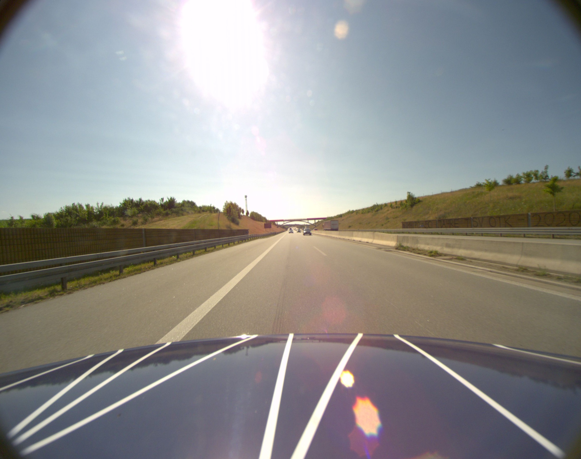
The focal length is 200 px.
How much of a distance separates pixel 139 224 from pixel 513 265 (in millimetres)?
54386

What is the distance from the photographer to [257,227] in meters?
79.8

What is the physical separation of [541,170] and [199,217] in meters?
74.3

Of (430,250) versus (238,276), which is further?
(430,250)

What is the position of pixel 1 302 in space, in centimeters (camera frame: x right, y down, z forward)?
(-761, 186, 536)

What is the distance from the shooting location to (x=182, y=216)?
57.5m

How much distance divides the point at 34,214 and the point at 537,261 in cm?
6602

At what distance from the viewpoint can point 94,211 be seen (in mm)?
42064

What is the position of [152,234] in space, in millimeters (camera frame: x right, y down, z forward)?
(-8212, 166, 12029)

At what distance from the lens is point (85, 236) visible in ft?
26.7

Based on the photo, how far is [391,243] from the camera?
48.0 ft

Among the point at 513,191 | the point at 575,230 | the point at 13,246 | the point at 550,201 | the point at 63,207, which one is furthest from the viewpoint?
the point at 63,207

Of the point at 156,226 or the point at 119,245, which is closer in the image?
the point at 119,245

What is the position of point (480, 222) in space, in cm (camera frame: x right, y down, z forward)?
(2240, -113, 2415)

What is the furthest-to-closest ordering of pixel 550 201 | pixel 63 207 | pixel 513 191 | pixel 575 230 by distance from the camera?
pixel 63 207 → pixel 513 191 → pixel 550 201 → pixel 575 230

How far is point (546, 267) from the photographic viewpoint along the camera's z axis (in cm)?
576

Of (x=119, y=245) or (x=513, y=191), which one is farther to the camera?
(x=513, y=191)

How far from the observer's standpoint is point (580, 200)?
21.7 meters

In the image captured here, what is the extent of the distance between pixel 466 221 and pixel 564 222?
9.30 meters

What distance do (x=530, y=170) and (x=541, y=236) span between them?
1417 inches

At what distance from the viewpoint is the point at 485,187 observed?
40735 millimetres

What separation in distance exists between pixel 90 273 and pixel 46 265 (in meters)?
1.80

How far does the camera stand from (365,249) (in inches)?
554
